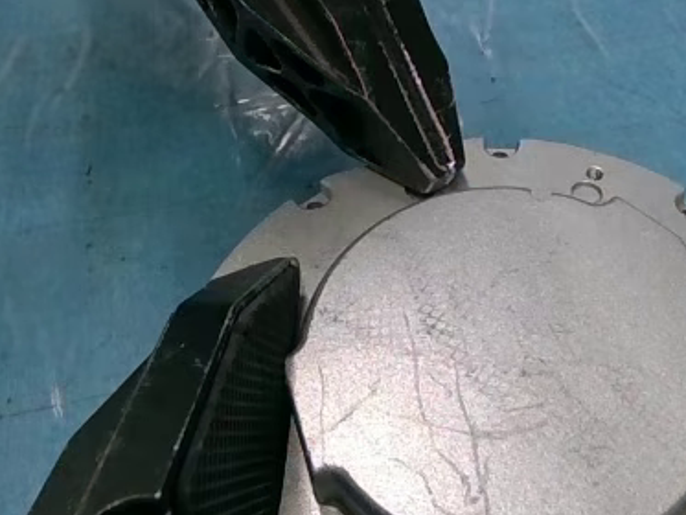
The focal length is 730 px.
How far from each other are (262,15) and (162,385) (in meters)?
0.06

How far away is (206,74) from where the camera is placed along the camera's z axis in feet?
0.67

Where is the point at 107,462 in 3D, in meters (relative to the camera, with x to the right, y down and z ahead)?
(-0.020, 0.017, 0.065)

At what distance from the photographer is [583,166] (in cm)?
11.1

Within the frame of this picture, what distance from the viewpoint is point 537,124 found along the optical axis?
7.31 inches

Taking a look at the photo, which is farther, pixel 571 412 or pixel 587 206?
pixel 587 206

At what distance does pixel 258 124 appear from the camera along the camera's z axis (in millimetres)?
190

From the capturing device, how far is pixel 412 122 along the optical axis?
108 mm

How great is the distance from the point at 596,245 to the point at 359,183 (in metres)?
0.04

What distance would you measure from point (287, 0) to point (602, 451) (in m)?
0.08

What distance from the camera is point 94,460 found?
66 mm

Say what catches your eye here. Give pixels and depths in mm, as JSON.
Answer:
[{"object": "lid", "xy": [517, 372], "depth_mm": 84}]

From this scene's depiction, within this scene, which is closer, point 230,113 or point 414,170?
point 414,170

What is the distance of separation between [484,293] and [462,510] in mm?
28

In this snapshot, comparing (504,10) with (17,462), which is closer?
(17,462)

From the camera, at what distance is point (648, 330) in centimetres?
8.7

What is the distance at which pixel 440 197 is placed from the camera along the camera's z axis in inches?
4.11

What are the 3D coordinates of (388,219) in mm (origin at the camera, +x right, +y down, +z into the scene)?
(7, -5, 103)
